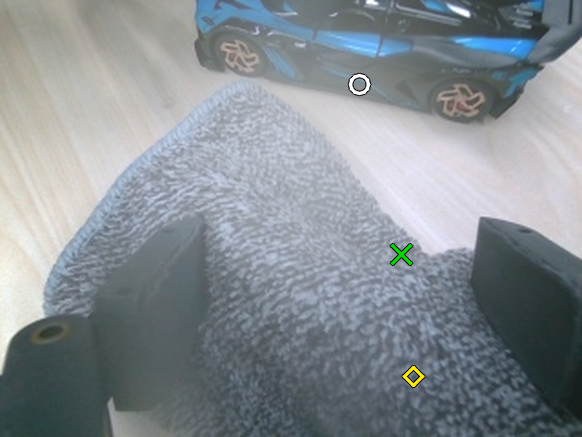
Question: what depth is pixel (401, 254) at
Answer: around 10.4 cm

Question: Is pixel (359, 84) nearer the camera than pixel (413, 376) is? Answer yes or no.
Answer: no

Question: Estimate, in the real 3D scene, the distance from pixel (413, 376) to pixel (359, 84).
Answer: around 11.4 cm

